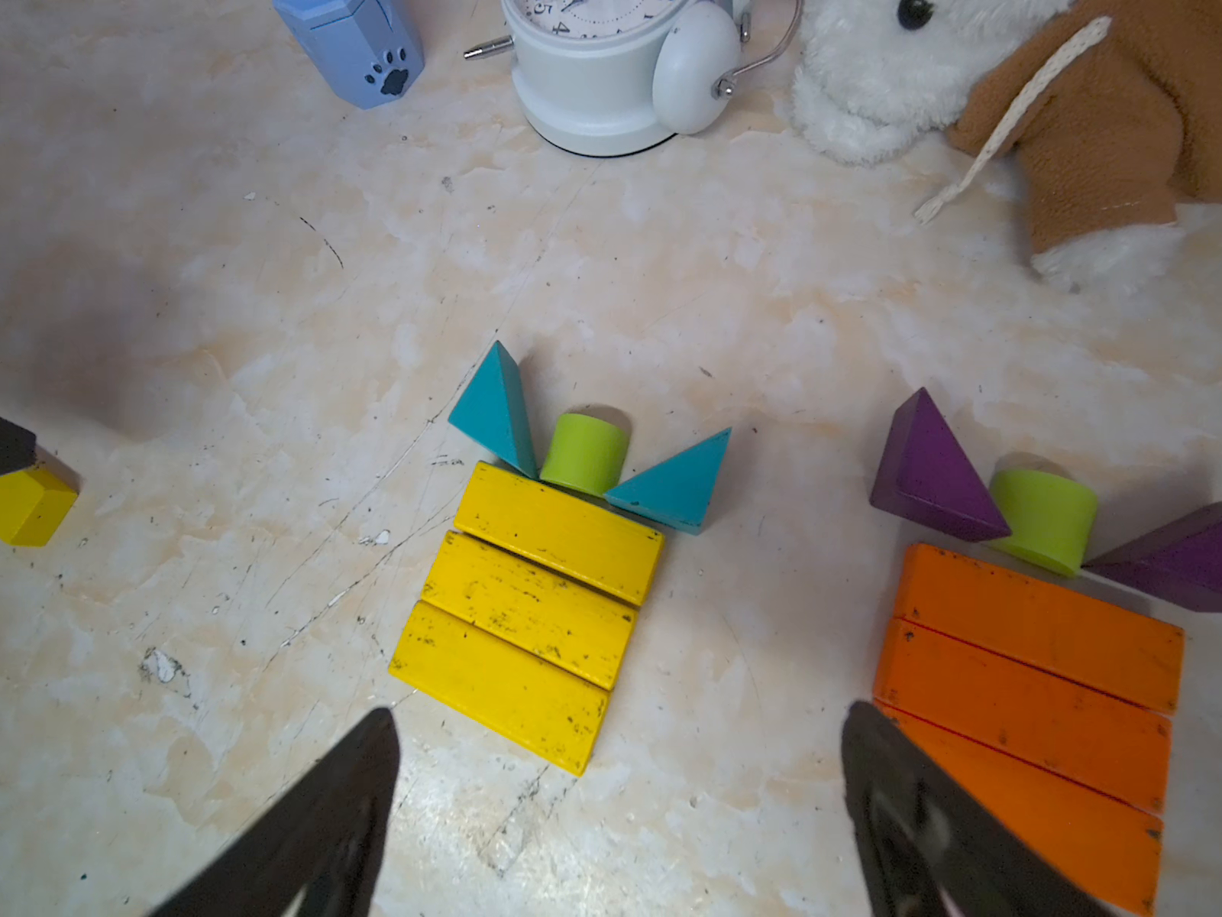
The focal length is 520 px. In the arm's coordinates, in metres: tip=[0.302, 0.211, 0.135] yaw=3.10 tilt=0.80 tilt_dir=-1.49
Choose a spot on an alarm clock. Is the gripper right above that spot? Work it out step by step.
Alarm clock: at (625, 71)
Where the gripper would land: (648, 687)
Gap right in the image ≈ -0.005 m
Gap up in the image ≈ 0.250 m
Image right, in the arm's axes = (cos(yaw), sin(yaw)) = (cos(3.10), sin(3.10)) = (-0.999, 0.042)
Image up, in the arm's axes = (-sin(yaw), cos(yaw)) = (-0.042, -0.999)
Move = gap right × image right + gap up × image up = -0.005 × (-0.999, 0.042) + 0.250 × (-0.042, -0.999) = (-0.006, -0.250) m
Goal = tip + move = (0.302, 0.211) + (-0.006, -0.250) = (0.296, -0.039) m
Distance to move = √((-0.006)² + (-0.250)²) = 0.250 m
Lined up (within 0.02 m)? 0.250 ≥ 0.02, so no
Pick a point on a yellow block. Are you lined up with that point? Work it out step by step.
Yellow block: at (513, 692)
Where the gripper would land: (648, 687)
Gap right in the image ≈ -0.053 m
Gap up in the image ≈ -0.002 m
Image right, in the arm's axes = (cos(yaw), sin(yaw)) = (cos(3.10), sin(3.10)) = (-0.999, 0.042)
Image up, in the arm's axes = (-sin(yaw), cos(yaw)) = (-0.042, -0.999)
Move = gap right × image right + gap up × image up = -0.053 × (-0.999, 0.042) + (-0.002) × (-0.042, -0.999) = (0.053, 0.000) m
Goal = tip + move = (0.302, 0.211) + (0.053, 0.000) = (0.355, 0.211) m
Distance to move = √(0.053² + 0.000²) = 0.053 m
Lined up (within 0.02 m)? 0.053 ≥ 0.02, so no
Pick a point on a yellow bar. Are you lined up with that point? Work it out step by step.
Yellow bar: at (549, 616)
Where the gripper would land: (648, 687)
Gap right in the image ≈ -0.039 m
Gap up in the image ≈ 0.024 m
Image right, in the arm's axes = (cos(yaw), sin(yaw)) = (cos(3.10), sin(3.10)) = (-0.999, 0.042)
Image up, in the arm's axes = (-sin(yaw), cos(yaw)) = (-0.042, -0.999)
Move = gap right × image right + gap up × image up = -0.039 × (-0.999, 0.042) + 0.024 × (-0.042, -0.999) = (0.038, -0.026) m
Goal = tip + move = (0.302, 0.211) + (0.038, -0.026) = (0.340, 0.185) m
Distance to move = √(0.038² + (-0.026)²) = 0.046 m
Lined up (within 0.02 m)? 0.046 ≥ 0.02, so no
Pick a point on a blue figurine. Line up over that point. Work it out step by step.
Blue figurine: at (356, 36)
Where the gripper would land: (648, 687)
Gap right in the image ≈ -0.151 m
Gap up in the image ≈ 0.301 m
Image right, in the arm's axes = (cos(yaw), sin(yaw)) = (cos(3.10), sin(3.10)) = (-0.999, 0.042)
Image up, in the arm's axes = (-sin(yaw), cos(yaw)) = (-0.042, -0.999)
Move = gap right × image right + gap up × image up = -0.151 × (-0.999, 0.042) + 0.301 × (-0.042, -0.999) = (0.138, -0.307) m
Goal = tip + move = (0.302, 0.211) + (0.138, -0.307) = (0.440, -0.096) m
Distance to move = √(0.138² + (-0.307)²) = 0.337 m
Lined up before moving (within 0.02 m)? 0.337 ≥ 0.02, so no
